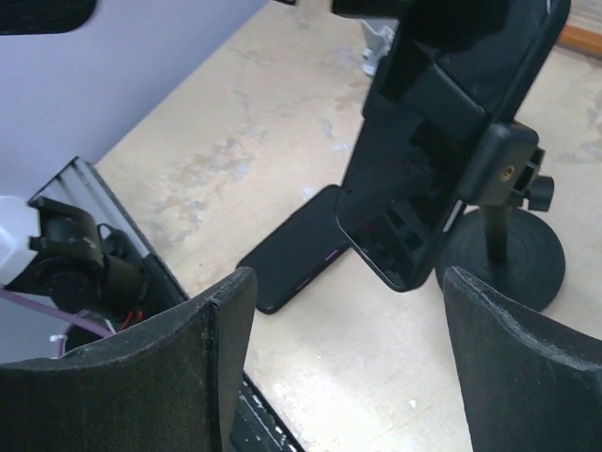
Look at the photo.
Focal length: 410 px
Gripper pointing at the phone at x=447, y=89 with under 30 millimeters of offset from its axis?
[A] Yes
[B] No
B
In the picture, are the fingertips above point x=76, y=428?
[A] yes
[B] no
A
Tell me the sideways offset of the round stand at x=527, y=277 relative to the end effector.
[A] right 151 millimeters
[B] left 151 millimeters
A
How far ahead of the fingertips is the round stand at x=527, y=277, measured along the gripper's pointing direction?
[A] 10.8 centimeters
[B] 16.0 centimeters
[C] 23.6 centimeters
A
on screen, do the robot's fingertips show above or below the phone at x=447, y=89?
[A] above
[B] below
B
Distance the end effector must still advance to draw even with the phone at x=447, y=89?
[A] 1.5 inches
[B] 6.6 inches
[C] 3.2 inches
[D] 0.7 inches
C
